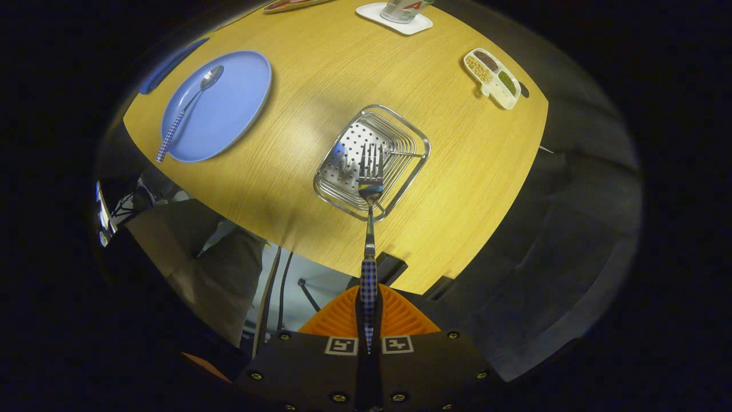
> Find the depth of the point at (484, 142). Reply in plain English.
Along the camera's viewing axis, the point at (484, 142) is 27.2 centimetres out.
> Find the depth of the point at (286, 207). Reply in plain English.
Along the camera's viewing axis, the point at (286, 207) is 25.0 centimetres out.
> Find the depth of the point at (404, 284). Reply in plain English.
Along the camera's viewing axis, the point at (404, 284) is 34.5 centimetres out.
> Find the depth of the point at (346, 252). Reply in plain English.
Along the camera's viewing axis, the point at (346, 252) is 29.8 centimetres out.
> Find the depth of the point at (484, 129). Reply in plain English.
Along the camera's viewing axis, the point at (484, 129) is 26.2 centimetres out.
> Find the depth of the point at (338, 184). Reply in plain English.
Along the camera's viewing axis, the point at (338, 184) is 24.8 centimetres out.
